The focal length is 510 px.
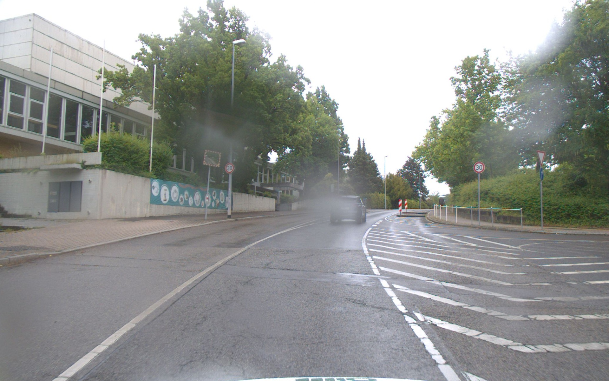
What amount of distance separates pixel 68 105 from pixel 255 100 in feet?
49.3

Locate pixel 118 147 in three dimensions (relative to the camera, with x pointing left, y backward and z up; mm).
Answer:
(10163, -27195, 2035)

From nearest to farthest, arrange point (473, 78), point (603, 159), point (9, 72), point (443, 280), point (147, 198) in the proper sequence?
point (443, 280) → point (603, 159) → point (147, 198) → point (9, 72) → point (473, 78)

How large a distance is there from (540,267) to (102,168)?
21.9m

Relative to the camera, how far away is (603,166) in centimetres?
2579

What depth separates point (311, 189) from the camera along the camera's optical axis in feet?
225

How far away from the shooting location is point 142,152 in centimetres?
2900

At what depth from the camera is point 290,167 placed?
6420 centimetres

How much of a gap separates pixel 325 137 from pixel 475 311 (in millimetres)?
55567

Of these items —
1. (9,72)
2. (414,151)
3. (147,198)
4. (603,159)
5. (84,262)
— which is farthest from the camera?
(414,151)

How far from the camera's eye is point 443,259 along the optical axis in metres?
11.9

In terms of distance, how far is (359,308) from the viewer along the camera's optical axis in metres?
6.82

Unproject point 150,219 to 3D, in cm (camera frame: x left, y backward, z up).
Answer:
(822, -2648, -158)

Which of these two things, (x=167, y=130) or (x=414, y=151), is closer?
(x=167, y=130)

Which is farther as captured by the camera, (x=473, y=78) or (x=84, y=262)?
(x=473, y=78)

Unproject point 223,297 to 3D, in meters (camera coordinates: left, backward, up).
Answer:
(1.24, -7.40, -1.52)

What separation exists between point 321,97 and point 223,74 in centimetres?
3774

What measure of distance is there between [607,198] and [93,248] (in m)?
24.0

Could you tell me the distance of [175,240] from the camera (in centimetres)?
1641

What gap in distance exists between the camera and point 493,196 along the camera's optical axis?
32.6 metres

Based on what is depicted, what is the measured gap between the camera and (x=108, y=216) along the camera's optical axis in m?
26.4

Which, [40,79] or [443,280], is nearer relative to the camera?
[443,280]

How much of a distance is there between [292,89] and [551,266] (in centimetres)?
3251
